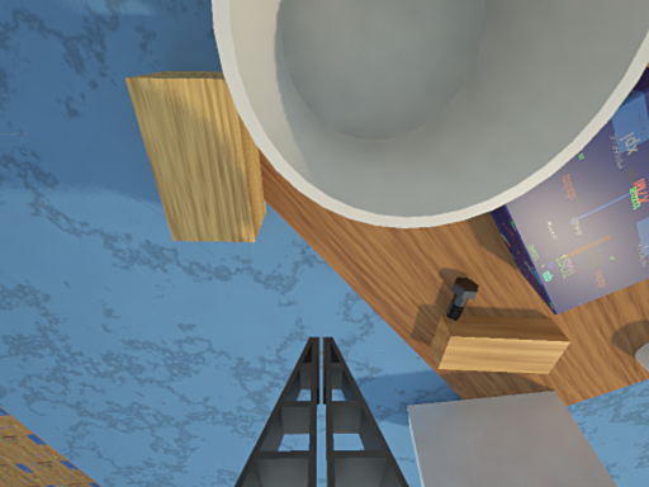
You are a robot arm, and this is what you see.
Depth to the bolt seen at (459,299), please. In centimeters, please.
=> I'd say 18.0 cm.
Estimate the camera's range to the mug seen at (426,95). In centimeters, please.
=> That's 12.8 cm.
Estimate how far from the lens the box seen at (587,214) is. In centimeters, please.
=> 12.2 cm.
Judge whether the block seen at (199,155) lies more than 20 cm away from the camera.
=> no
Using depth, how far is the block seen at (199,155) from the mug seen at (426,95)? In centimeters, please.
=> I get 9.3 cm.
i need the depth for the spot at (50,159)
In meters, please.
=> Somewhere near 0.152 m.
